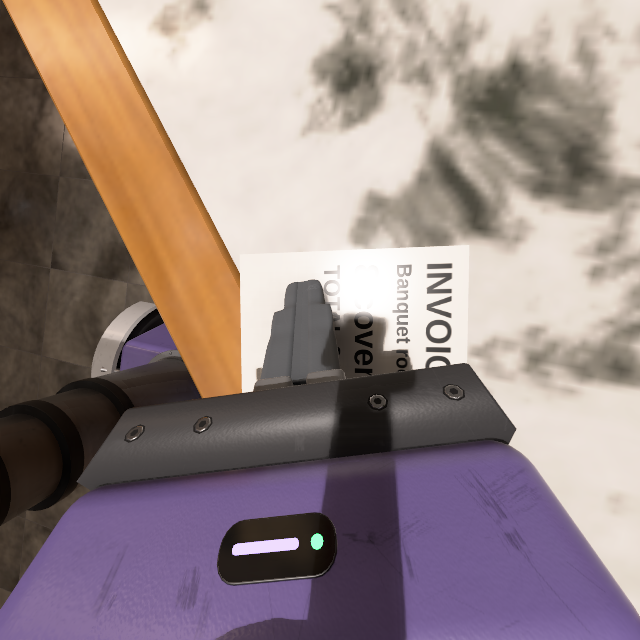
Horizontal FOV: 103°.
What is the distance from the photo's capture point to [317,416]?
60 millimetres

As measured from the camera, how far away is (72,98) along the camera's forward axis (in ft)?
0.599

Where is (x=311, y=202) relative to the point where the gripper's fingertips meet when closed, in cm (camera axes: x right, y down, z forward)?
(0.2, -6.2, 0.6)

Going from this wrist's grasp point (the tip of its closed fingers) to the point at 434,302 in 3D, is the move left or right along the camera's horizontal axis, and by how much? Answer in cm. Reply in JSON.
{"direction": "right", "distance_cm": 7.5}

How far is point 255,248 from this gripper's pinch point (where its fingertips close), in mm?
51

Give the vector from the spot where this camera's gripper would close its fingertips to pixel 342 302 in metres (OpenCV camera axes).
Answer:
(0.022, 0.000, 0.005)

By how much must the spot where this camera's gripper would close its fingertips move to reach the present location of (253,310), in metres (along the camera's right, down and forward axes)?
(-0.036, 0.005, 0.014)

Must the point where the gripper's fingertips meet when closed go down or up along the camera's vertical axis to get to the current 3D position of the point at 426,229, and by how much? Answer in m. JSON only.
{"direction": "up", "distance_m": 0.042}

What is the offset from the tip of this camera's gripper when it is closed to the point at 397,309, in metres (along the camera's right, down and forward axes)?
(0.054, 0.005, 0.000)

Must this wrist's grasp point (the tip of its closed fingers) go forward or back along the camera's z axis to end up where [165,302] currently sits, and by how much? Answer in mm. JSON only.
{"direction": "forward", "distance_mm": 24}

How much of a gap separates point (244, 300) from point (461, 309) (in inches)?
5.27

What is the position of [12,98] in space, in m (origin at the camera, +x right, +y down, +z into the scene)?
(-1.328, -0.957, 1.094)

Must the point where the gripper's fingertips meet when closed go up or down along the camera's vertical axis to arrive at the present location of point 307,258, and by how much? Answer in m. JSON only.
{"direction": "up", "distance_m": 0.028}

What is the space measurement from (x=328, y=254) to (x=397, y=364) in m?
0.080

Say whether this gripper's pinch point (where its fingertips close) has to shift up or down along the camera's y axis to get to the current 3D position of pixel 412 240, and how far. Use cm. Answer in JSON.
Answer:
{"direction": "up", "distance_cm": 3.6}

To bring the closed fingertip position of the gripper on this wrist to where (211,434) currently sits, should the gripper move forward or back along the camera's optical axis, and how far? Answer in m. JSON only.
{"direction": "back", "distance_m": 0.093}

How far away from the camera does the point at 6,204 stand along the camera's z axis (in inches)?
44.18

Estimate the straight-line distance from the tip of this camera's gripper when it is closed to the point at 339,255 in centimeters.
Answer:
3.5

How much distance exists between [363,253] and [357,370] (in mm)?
72

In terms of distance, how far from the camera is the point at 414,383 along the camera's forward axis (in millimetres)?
63
